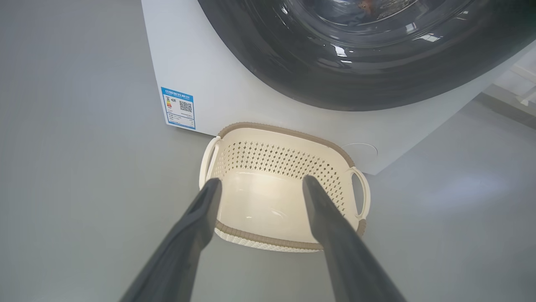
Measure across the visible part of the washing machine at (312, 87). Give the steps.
True size ≈ 58.9 cm
Edges: (157, 87), (486, 87)
Size in the image = 486 − 157 = 329 px
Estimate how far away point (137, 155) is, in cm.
43.6
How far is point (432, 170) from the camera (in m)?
0.655
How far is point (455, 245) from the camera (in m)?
0.496
